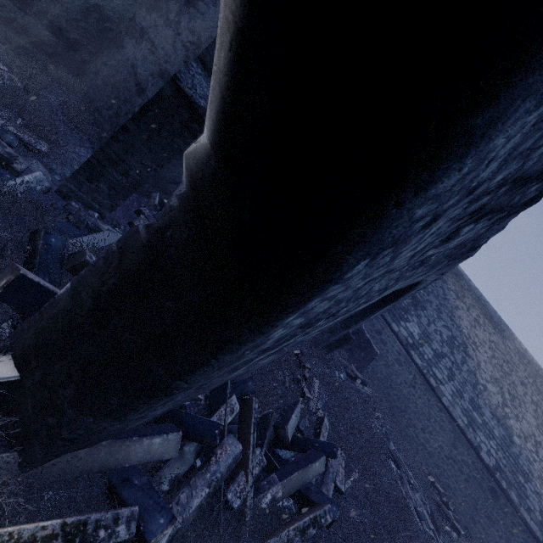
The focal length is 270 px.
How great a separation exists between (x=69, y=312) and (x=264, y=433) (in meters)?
3.22

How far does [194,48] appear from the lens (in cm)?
434

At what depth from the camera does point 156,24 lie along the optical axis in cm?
470

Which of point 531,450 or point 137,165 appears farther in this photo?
point 531,450

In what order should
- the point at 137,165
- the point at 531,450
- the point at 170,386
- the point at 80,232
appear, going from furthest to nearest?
1. the point at 531,450
2. the point at 137,165
3. the point at 80,232
4. the point at 170,386

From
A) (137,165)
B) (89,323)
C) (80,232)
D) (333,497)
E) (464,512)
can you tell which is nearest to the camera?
(89,323)

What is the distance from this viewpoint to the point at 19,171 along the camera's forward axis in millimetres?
2979

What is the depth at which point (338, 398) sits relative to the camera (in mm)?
7773

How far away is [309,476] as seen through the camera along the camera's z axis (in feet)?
12.1

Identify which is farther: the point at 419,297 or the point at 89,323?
the point at 419,297

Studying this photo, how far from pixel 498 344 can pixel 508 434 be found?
17.2 ft

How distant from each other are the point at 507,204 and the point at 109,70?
6.41 metres

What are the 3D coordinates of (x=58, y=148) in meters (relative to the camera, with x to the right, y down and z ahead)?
(-2.85, -1.65, 3.62)

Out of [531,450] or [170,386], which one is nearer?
[170,386]

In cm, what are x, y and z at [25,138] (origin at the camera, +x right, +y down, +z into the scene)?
(-308, -166, 339)

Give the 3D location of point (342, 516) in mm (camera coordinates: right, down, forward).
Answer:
(1174, 4057, 4500)

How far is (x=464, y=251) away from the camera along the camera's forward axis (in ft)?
12.5

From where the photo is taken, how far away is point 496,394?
14586mm

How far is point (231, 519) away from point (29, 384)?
2083mm

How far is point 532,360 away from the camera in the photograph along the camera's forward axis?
56.6 feet

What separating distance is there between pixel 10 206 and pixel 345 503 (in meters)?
6.18

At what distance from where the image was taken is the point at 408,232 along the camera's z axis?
98 centimetres

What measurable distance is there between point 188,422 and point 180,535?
31.0 inches
